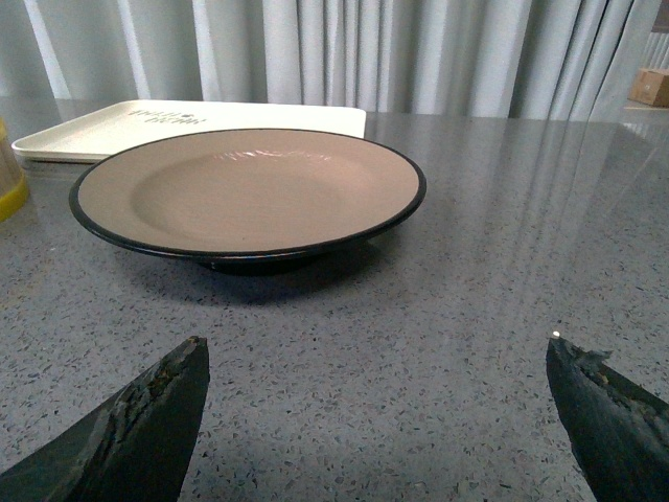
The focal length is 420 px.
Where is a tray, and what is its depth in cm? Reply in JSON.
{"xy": [121, 126], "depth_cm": 58.5}
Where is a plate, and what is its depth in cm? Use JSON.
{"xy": [243, 196], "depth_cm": 31.7}
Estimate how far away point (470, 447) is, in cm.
16.1
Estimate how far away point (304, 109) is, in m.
0.672
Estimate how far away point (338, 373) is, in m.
0.193
